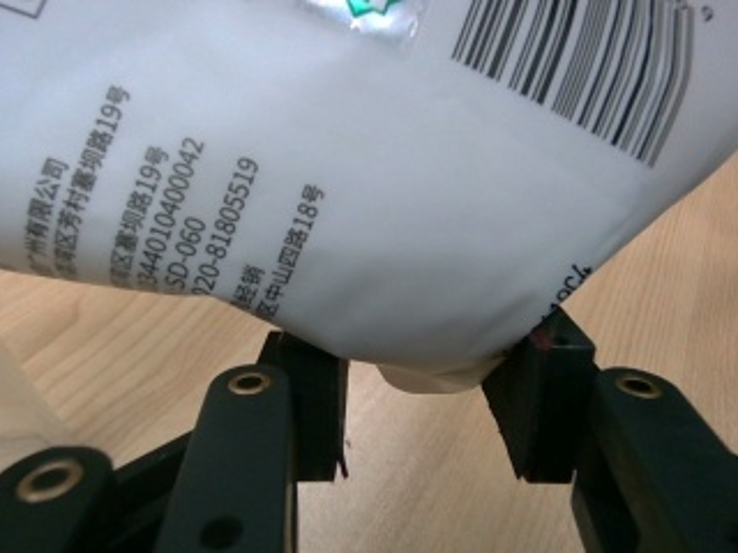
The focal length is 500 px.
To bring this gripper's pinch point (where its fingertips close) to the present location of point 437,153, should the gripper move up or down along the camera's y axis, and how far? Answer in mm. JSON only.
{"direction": "up", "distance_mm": 22}

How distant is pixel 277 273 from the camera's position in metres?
0.062

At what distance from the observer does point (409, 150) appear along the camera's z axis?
59 mm

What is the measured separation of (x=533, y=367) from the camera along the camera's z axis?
73 millimetres

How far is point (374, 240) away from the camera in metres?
0.061

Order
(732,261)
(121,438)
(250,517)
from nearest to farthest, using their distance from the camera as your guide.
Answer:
1. (250,517)
2. (121,438)
3. (732,261)

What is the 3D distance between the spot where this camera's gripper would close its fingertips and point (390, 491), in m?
0.069

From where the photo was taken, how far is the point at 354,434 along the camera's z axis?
0.549ft

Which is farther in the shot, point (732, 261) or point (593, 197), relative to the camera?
point (732, 261)

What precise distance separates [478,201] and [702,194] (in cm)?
28.2

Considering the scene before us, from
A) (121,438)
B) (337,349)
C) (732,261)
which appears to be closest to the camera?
(337,349)

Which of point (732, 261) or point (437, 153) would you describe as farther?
point (732, 261)

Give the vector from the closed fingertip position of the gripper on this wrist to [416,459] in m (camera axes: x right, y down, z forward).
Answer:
(0.006, 0.051, 0.046)

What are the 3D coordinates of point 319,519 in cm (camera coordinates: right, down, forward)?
(-1.5, 7.1, 14.6)

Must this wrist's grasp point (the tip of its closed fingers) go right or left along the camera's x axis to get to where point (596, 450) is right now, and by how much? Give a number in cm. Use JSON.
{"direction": "right", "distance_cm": 2.4}

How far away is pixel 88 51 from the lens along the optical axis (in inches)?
2.46

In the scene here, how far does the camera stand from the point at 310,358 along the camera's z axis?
0.241ft

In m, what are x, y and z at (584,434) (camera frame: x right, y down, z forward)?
(0.032, 0.023, 0.074)

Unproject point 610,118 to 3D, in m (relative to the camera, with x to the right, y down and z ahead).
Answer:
(0.030, -0.020, 0.063)

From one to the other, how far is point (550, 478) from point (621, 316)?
0.496 feet

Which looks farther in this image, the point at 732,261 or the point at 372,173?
the point at 732,261

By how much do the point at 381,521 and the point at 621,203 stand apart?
0.382 ft

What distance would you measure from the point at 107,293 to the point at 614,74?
0.225 m

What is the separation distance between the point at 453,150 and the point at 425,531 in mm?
120

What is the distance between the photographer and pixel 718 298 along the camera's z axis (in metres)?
0.215

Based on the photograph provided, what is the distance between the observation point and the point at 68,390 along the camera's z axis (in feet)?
0.604
